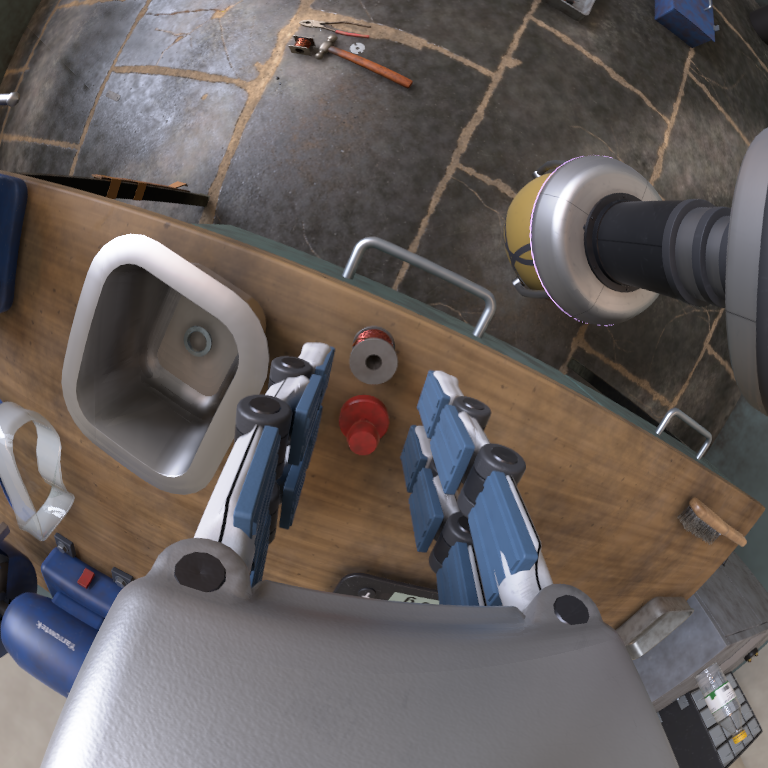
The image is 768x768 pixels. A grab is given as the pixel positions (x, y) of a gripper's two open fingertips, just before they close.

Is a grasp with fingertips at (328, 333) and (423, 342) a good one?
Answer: Yes

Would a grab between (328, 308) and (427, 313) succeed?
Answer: No

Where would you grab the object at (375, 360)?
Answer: [[337, 350], [412, 350]]

